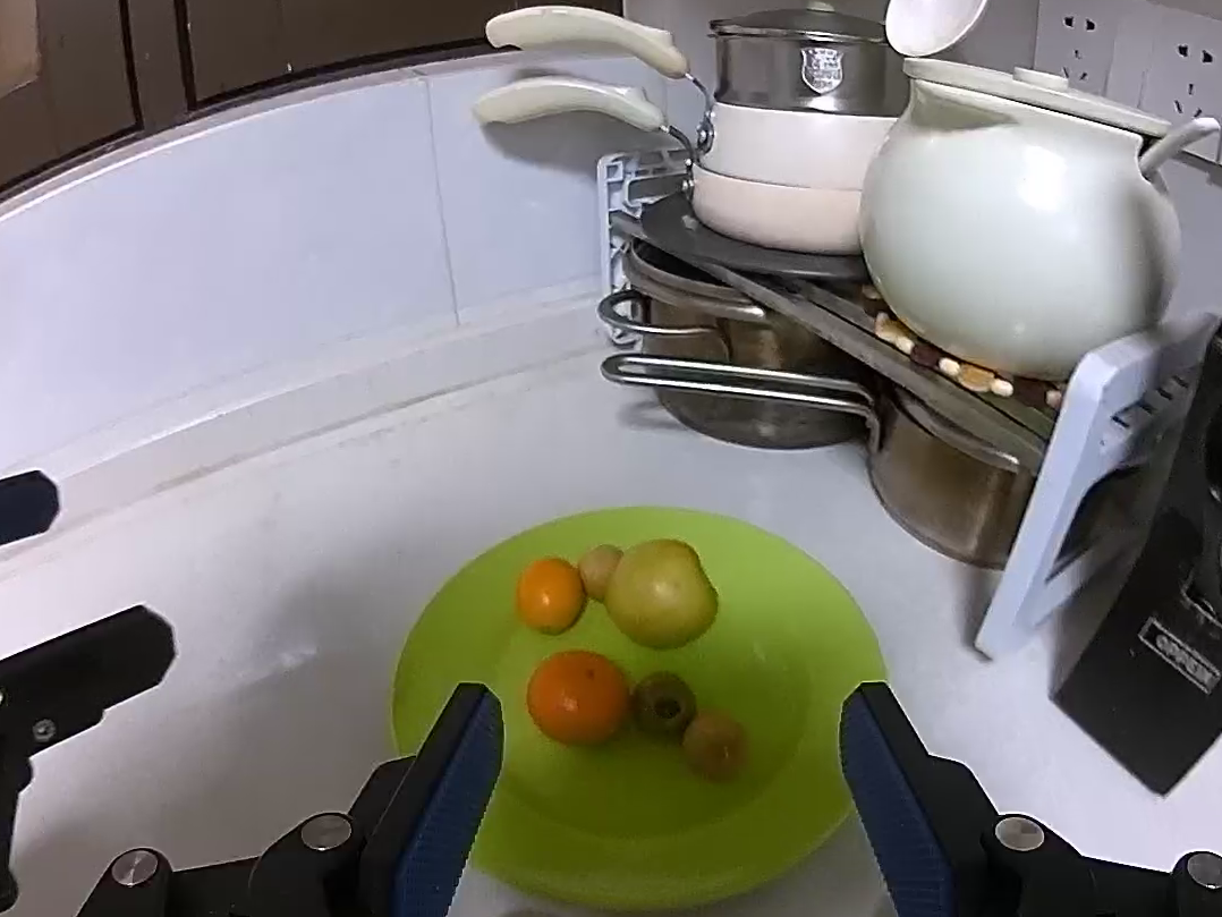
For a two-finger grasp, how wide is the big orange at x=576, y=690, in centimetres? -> 4.1 centimetres
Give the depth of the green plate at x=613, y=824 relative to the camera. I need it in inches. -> 9.9 inches
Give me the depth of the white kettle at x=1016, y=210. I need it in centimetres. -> 22.3 centimetres
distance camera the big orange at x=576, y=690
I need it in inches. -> 10.5 inches
